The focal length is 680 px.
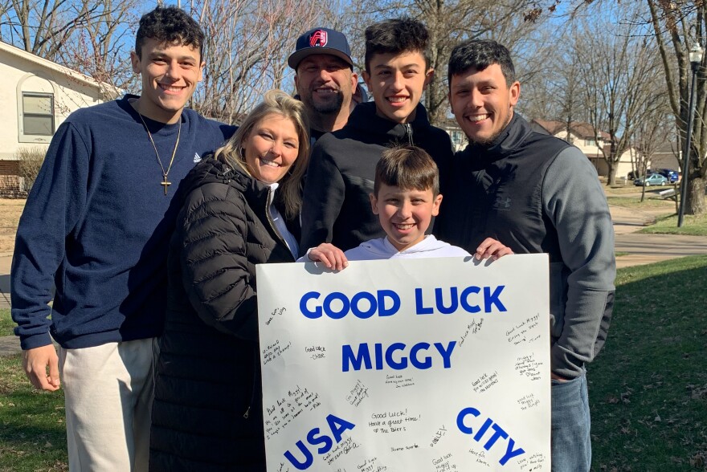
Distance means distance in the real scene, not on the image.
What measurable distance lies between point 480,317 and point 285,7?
11.1 meters

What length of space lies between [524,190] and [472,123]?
385 mm

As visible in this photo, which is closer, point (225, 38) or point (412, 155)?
point (412, 155)

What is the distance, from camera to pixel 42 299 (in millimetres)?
3010

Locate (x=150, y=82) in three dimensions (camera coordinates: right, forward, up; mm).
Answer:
(-970, 3262, 735)

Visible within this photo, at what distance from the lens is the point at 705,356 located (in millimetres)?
6473

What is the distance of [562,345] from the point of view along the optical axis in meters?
2.85

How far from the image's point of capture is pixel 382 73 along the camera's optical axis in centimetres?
325

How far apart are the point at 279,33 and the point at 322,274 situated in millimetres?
10785

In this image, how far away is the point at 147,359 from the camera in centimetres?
328

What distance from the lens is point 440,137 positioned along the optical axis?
3424mm

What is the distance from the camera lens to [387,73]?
10.6 feet

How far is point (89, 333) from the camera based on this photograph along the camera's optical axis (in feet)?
10.2

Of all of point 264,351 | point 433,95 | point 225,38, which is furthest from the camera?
point 433,95

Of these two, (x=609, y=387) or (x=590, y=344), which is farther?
(x=609, y=387)

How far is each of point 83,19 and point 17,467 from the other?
13792 millimetres

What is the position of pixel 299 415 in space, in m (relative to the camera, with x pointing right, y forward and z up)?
(-0.22, 2.73, -0.72)

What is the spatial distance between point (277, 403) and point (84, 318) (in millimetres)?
1026

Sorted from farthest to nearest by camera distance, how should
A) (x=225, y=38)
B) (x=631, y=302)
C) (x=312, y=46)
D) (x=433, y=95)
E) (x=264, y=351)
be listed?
(x=433, y=95) > (x=225, y=38) > (x=631, y=302) > (x=312, y=46) > (x=264, y=351)

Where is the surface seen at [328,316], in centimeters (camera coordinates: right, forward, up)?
(-10, 278, -33)

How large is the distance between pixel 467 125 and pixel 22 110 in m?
27.5

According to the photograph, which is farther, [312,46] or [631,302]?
[631,302]

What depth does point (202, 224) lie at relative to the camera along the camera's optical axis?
2736 mm
